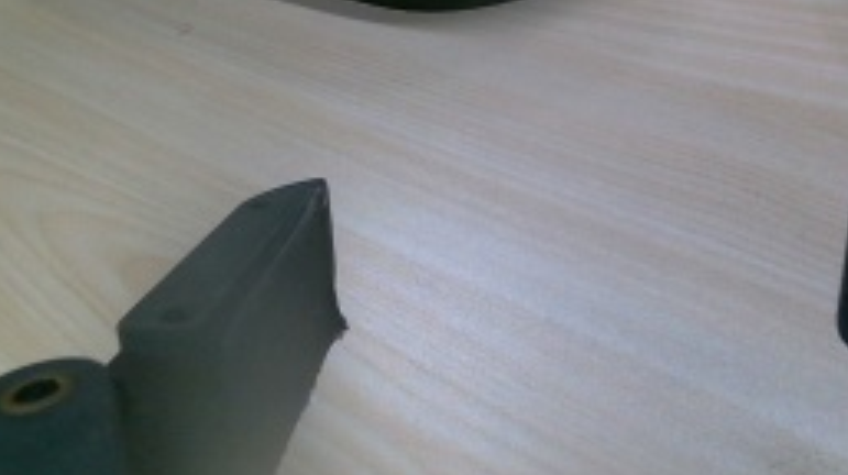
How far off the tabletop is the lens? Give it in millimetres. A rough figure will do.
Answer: 152 mm
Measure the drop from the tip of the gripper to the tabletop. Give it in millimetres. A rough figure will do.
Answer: 57 mm
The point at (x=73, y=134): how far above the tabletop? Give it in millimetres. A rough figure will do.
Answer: 0 mm
